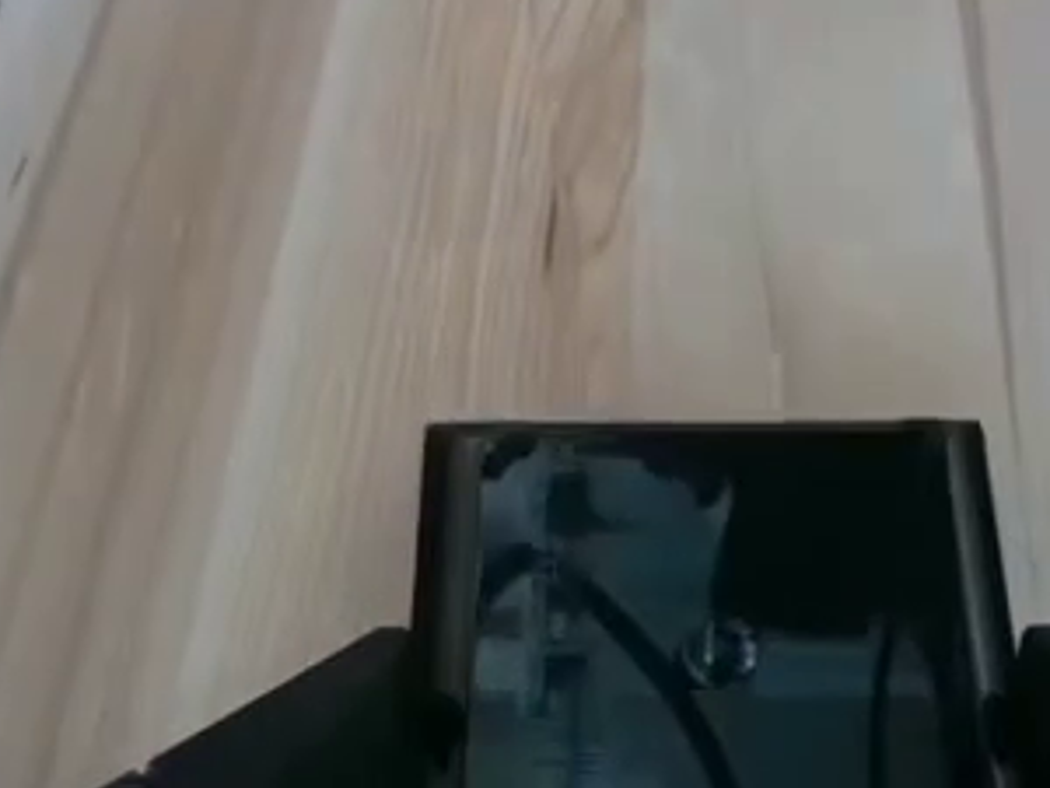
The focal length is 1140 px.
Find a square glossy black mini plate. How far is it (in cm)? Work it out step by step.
Position in the image: (719, 723)
Endpoints: (414, 724), (1006, 724)
Span in pixels = 1006 - 414 = 592 px
Real span ~ 5.0 cm
Depth = focal length * real span / span in pixels = 1140 * 5.0 / 592 = 9.6 cm
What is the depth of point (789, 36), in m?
0.152
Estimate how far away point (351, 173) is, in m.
0.143
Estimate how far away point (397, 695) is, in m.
0.095
